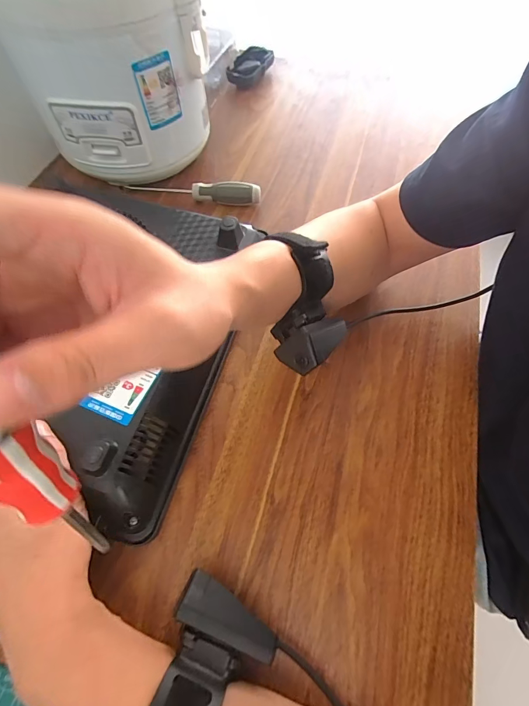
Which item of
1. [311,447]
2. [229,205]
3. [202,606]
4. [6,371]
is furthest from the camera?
[229,205]

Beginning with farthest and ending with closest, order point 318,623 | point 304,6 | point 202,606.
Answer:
point 304,6, point 318,623, point 202,606

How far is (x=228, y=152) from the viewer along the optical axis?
52.1 cm

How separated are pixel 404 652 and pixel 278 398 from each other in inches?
8.26

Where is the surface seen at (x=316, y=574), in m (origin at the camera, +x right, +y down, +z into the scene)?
(0.041, 0.172, 0.274)

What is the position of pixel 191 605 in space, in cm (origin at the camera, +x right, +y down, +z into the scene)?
(-4.7, 16.2, 22.8)

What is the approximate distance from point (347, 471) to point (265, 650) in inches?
5.46

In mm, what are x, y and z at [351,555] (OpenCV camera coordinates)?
(70, 161, 278)

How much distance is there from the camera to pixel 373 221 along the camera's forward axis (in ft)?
0.986

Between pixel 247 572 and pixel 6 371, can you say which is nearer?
pixel 6 371

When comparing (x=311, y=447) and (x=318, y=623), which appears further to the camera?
(x=311, y=447)

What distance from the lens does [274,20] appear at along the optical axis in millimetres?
554

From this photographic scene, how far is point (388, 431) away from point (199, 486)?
0.178 m

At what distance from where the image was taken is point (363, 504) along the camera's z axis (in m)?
0.295

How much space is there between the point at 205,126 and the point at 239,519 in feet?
1.593

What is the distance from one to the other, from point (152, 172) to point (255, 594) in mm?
478

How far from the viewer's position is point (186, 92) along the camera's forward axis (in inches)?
15.98

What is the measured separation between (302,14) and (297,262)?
55.9 centimetres

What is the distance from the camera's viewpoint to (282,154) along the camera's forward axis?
51.2 cm

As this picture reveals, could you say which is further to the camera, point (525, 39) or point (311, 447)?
point (525, 39)

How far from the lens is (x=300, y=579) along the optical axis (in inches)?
10.72

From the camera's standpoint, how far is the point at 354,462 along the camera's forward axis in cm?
31.1

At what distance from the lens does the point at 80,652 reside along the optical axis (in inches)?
7.55
